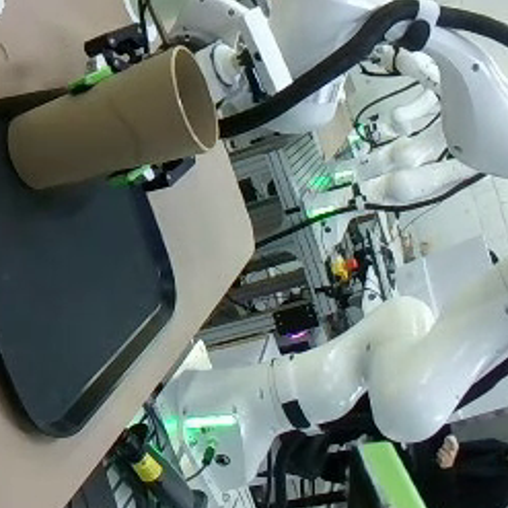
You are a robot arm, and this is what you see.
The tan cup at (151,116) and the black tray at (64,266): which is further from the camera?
the black tray
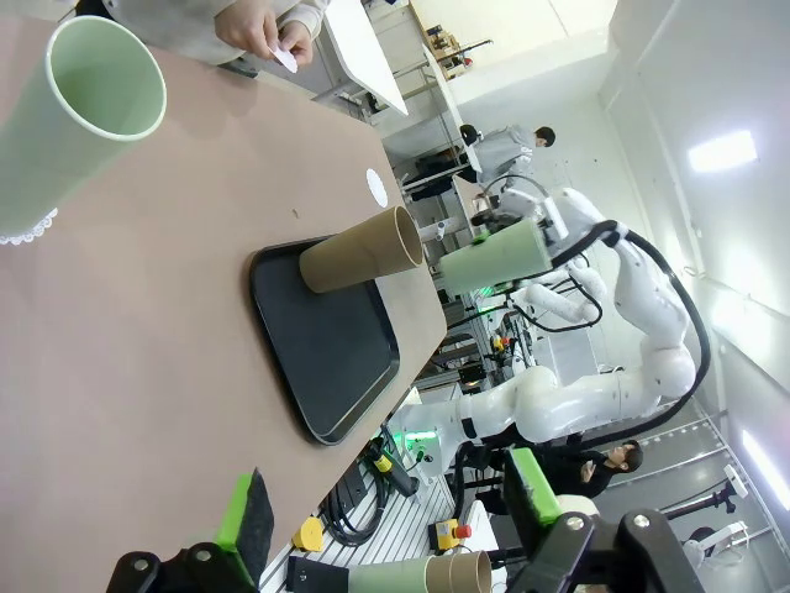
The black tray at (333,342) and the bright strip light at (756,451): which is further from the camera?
the bright strip light
